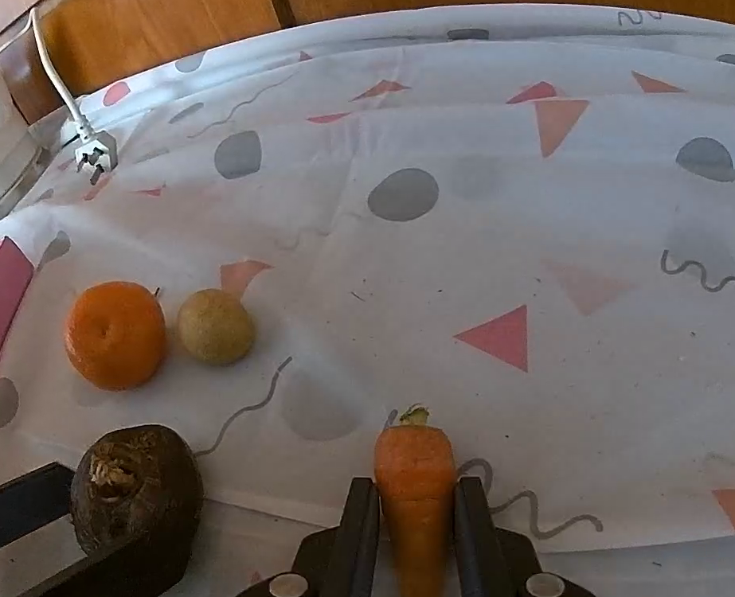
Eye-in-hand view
For the surface at (x=87, y=541) and the surface at (x=197, y=143), whose distance to the camera is larger? Answer in JSON.
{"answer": "surface at (x=197, y=143)"}
Quick one: depth of the surface at (x=338, y=64) in inches? Answer in JSON.
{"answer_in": 12.5}
Of the two, the surface at (x=645, y=462) and the surface at (x=325, y=454), which one is farther back? Answer in JSON.
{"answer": "surface at (x=325, y=454)"}
From this vantage point, how far off is the surface at (x=60, y=563) in inches? Answer in JSON.
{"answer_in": 5.0}
Please report the distance between the lens and the surface at (x=523, y=62). Report lengths in inches. Answer in JSON.
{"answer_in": 10.7}
